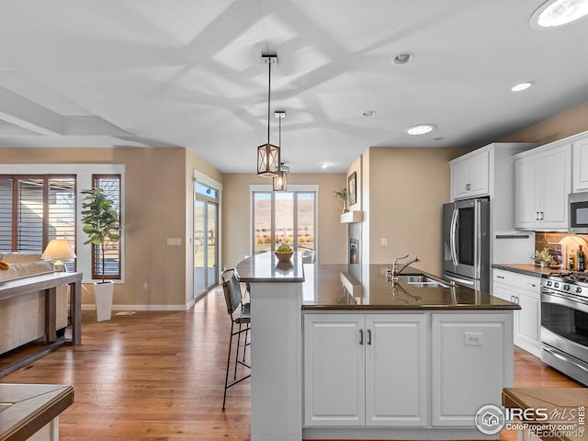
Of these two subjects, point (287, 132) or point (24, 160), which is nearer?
point (287, 132)

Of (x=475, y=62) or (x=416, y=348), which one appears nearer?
(x=416, y=348)

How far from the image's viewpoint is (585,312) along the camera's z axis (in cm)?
269

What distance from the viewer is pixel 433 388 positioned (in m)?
2.00

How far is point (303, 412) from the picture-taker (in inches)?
79.6

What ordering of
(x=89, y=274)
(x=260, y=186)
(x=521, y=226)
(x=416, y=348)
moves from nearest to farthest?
(x=416, y=348), (x=521, y=226), (x=89, y=274), (x=260, y=186)

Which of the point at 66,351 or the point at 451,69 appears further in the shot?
the point at 66,351

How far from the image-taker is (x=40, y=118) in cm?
412

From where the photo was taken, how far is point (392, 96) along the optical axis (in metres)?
3.15

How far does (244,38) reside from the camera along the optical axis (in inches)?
84.4

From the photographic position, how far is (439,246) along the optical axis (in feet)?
16.9

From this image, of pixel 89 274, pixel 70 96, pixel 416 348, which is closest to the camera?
pixel 416 348

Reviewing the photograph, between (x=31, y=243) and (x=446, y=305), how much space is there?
20.3 ft

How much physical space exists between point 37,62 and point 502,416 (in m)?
4.03

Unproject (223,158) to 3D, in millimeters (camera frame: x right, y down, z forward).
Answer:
(-1297, -1145, 6047)

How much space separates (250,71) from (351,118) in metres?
1.55

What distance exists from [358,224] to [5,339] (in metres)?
5.13

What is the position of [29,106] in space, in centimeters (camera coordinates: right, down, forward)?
(-320, -138, 396)

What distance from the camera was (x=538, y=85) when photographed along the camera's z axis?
292 centimetres

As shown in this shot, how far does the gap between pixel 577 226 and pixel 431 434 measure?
2.45 metres

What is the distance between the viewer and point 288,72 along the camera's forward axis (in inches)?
103

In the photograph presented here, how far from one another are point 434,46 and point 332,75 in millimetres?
792

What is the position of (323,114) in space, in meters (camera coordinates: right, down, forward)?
(0.33, -1.18, 3.65)
